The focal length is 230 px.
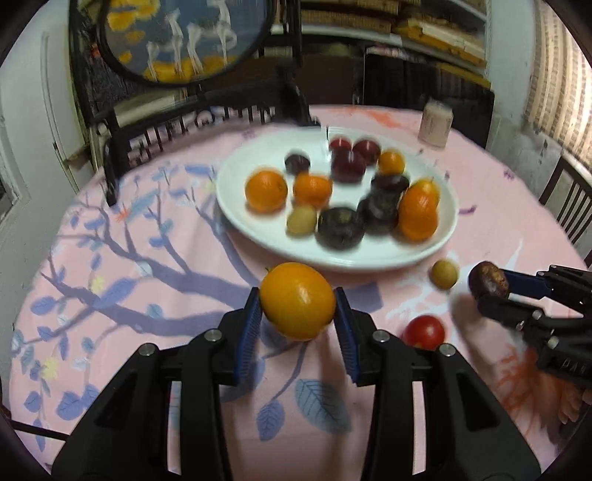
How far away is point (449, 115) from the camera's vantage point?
326 millimetres

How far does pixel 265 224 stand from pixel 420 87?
7.905ft

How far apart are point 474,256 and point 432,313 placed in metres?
0.095

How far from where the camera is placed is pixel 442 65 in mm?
825

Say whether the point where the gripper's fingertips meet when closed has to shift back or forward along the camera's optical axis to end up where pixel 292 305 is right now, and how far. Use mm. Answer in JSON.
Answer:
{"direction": "back", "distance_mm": 33}

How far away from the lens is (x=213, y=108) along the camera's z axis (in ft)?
1.125

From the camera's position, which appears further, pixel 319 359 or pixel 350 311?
pixel 319 359

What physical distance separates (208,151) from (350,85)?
951 millimetres

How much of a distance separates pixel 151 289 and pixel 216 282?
0.062 metres

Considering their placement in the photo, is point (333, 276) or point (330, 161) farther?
point (330, 161)

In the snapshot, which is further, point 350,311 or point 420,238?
point 420,238

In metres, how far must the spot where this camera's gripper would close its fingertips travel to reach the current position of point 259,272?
0.056

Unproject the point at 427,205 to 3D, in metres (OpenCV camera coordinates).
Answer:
(0.109, -0.024, 0.165)

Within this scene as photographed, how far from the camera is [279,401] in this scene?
0.110m

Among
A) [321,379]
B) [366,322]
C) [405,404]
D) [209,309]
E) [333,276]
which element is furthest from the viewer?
[333,276]

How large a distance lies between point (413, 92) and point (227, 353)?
2569 millimetres

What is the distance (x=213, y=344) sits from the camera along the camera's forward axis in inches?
2.79

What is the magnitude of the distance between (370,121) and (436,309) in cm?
44.4

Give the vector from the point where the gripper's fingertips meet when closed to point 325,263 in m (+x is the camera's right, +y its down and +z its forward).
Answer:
(0.018, -0.016, 0.009)

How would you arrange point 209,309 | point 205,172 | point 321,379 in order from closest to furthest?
point 321,379 < point 209,309 < point 205,172

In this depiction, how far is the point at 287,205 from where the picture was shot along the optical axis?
229 mm

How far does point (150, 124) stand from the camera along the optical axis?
285 mm

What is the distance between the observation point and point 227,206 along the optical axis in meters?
0.184

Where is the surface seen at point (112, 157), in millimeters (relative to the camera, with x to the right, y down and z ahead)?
(-287, -120, 254)

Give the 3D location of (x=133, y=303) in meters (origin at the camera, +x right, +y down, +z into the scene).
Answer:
(-0.140, 0.059, 0.153)

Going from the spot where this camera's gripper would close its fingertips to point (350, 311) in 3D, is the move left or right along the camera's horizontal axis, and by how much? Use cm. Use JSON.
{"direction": "right", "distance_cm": 2.4}

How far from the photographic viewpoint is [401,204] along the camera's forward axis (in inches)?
6.89
